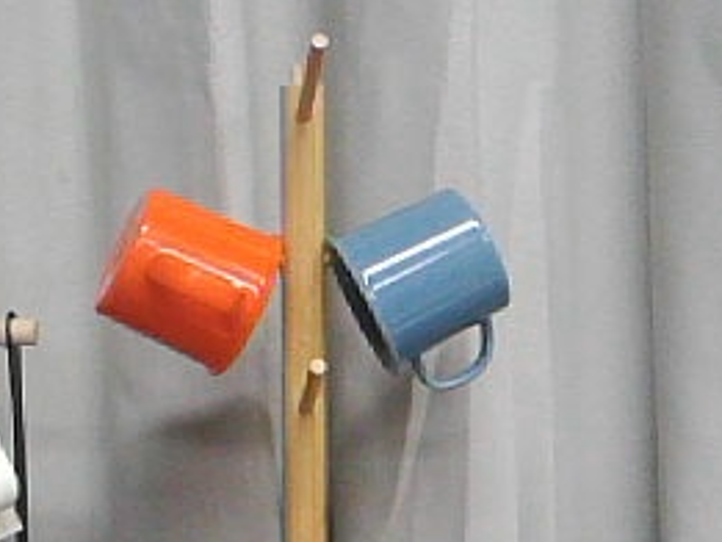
[INFO] Euclidean the surface at <269, 89>–the surface at <421, 297>: 8.1 inches
[INFO] spatial distance the surface at <217, 6> to the surface at <294, 1>: 1.8 inches
[INFO] depth to the surface at <491, 214>: 30.4 inches
[INFO] the surface at <421, 297> observed depth: 25.4 inches
